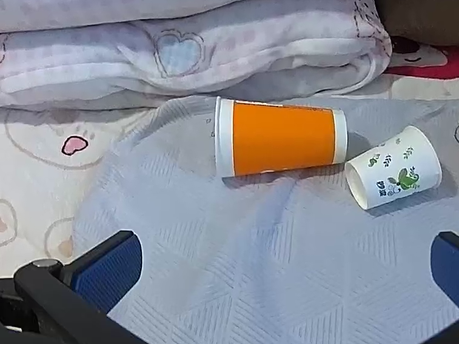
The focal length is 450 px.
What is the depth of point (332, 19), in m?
0.55
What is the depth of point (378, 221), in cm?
44.2
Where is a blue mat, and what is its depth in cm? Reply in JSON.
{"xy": [276, 259], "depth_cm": 41.6}
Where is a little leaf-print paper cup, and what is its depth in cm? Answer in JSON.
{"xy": [395, 167], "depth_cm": 42.5}
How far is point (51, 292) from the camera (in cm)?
8.0
